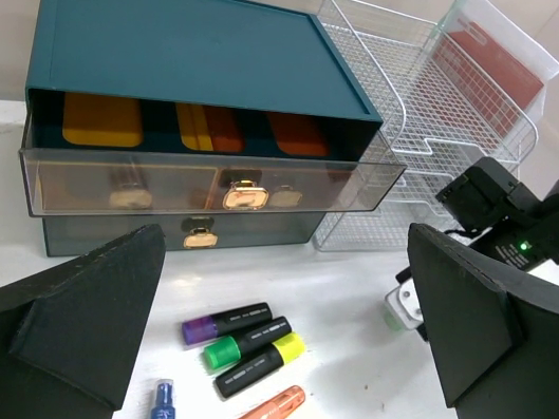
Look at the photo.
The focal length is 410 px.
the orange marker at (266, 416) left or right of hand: left
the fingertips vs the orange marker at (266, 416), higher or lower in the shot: higher
